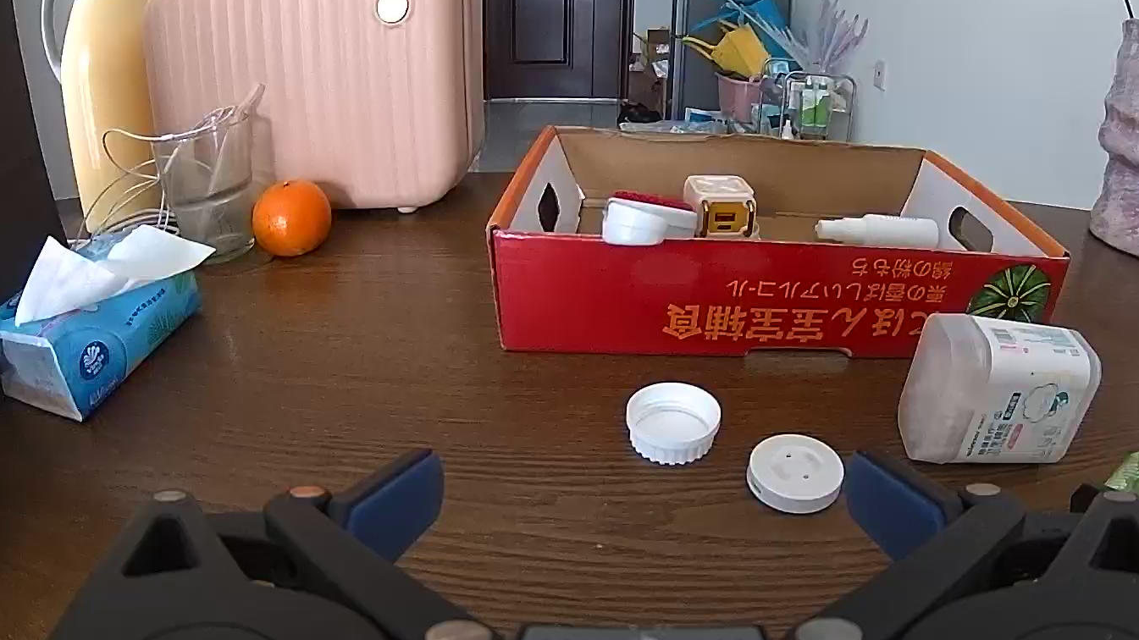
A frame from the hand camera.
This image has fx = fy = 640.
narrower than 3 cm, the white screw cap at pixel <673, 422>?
No
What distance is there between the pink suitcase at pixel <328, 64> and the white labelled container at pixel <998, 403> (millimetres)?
491 mm
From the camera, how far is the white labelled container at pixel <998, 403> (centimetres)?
23.5 cm
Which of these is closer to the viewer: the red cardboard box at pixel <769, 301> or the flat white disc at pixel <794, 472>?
The flat white disc
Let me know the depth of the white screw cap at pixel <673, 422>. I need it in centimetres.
26.7 cm
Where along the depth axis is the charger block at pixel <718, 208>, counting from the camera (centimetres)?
40.1 cm
